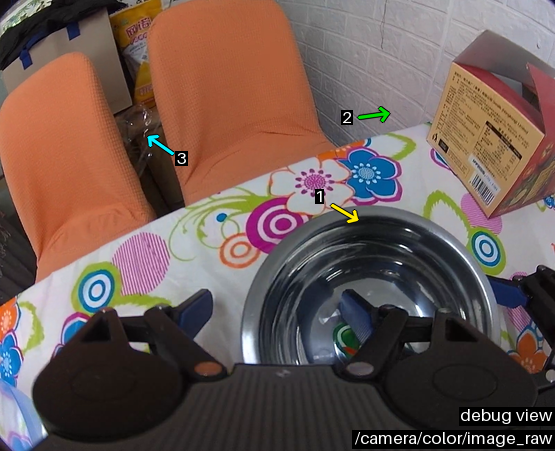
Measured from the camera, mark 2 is 0.539 meters away.
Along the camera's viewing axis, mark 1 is 0.137 meters out.
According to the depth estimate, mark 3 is 0.658 meters from the camera.
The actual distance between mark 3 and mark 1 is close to 0.738 meters.
